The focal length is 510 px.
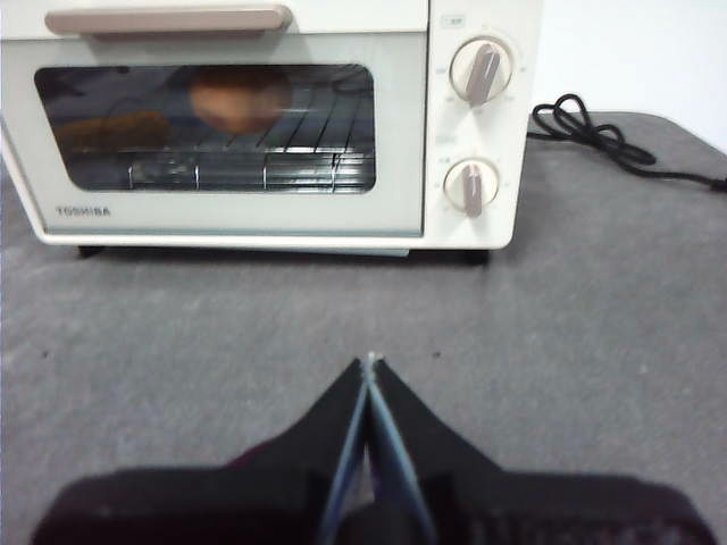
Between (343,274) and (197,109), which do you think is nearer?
(197,109)

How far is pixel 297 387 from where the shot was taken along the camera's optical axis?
29.8cm

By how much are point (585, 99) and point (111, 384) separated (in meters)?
0.732

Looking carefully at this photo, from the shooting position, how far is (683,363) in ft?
1.019

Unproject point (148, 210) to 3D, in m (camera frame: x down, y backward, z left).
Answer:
(-0.045, -0.380, 0.166)

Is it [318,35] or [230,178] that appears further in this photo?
[230,178]

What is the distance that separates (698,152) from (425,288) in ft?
1.466

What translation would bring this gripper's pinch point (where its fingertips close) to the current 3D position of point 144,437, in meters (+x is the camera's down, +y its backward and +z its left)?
(0.061, -0.135, 0.119)

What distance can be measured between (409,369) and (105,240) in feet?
0.833

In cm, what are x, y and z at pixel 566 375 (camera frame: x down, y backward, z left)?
(6.2, -30.5, -11.5)

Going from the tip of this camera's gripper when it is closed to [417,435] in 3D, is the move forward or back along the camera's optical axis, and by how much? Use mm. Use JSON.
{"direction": "back", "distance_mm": 44}

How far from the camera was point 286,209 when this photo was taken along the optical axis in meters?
0.375

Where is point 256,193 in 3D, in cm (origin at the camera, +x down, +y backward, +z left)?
(-5.6, -36.9, 8.4)

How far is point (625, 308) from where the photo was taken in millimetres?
359

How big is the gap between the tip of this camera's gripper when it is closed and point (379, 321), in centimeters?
21.6

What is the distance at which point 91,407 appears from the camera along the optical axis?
0.941 ft

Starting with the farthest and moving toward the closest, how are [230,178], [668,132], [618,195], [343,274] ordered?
[668,132]
[618,195]
[343,274]
[230,178]

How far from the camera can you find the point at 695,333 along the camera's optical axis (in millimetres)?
334

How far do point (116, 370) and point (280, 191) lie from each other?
158 mm

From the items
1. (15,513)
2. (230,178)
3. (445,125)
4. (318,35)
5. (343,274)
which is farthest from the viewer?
(343,274)

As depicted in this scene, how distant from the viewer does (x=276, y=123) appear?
345 millimetres

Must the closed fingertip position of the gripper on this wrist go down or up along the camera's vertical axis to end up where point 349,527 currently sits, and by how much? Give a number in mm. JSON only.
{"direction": "down", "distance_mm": 26}

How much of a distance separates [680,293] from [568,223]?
121 millimetres

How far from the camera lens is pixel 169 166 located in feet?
1.195

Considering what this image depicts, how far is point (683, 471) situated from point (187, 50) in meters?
0.355

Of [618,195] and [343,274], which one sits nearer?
[343,274]

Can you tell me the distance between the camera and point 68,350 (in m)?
0.328
